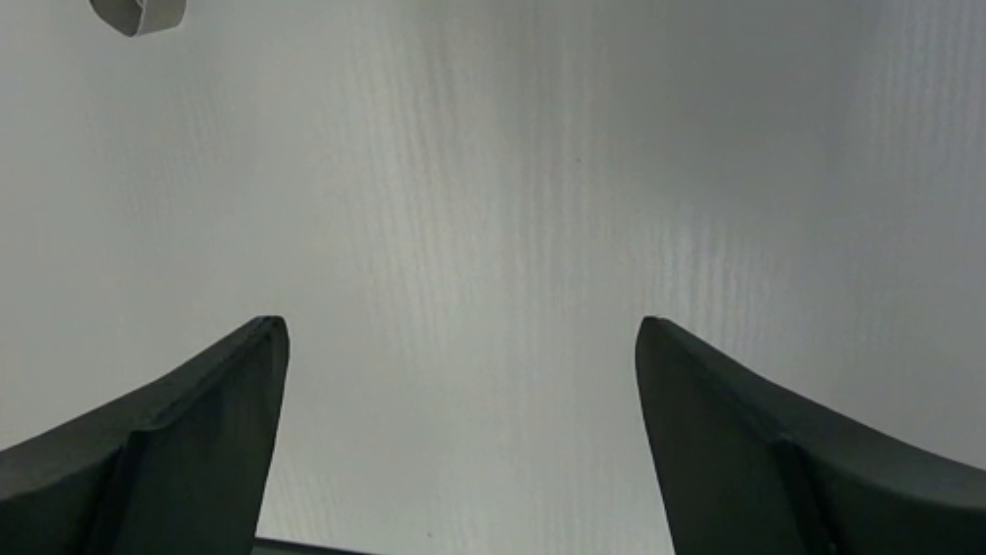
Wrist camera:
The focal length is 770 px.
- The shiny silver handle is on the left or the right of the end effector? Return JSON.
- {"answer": "left"}
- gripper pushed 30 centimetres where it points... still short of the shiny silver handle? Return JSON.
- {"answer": false}
